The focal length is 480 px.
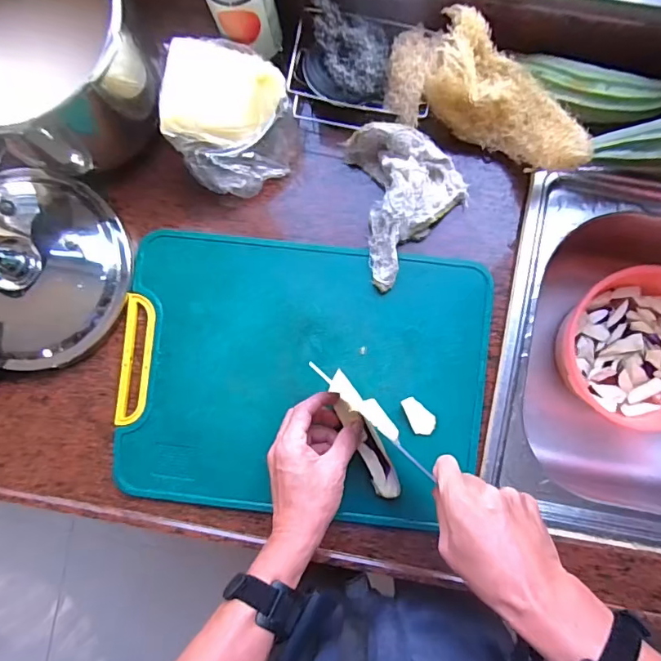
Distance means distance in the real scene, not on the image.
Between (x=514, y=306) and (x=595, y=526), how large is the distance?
0.26 meters

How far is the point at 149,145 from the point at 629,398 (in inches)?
27.47

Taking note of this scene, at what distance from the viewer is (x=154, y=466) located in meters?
0.53

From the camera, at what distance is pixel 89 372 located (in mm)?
559

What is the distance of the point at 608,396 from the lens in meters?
0.65

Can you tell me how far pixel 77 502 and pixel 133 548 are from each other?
1.64 meters

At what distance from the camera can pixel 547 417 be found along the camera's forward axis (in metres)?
0.74

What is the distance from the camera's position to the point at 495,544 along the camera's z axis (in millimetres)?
351

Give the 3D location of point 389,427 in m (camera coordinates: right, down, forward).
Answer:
(0.061, 0.100, 0.477)

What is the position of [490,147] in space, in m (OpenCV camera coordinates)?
(0.176, -0.197, 0.531)

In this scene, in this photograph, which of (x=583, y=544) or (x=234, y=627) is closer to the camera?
(x=234, y=627)

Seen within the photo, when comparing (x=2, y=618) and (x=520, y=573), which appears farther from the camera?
(x=2, y=618)

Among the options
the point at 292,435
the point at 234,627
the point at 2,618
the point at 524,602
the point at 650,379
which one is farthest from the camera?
the point at 2,618

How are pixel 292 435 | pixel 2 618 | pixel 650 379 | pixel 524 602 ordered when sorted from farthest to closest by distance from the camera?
1. pixel 2 618
2. pixel 650 379
3. pixel 292 435
4. pixel 524 602

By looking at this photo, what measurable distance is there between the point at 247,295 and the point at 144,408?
0.17 m

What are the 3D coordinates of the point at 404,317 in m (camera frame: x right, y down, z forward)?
(0.084, -0.012, 0.534)

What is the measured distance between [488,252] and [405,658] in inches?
16.45

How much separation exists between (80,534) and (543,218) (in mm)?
1951

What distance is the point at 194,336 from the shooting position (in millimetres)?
546

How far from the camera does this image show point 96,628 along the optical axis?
5.981ft

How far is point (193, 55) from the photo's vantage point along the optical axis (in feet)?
1.64

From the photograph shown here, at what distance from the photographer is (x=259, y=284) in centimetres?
53.9

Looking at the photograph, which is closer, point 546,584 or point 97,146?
point 546,584
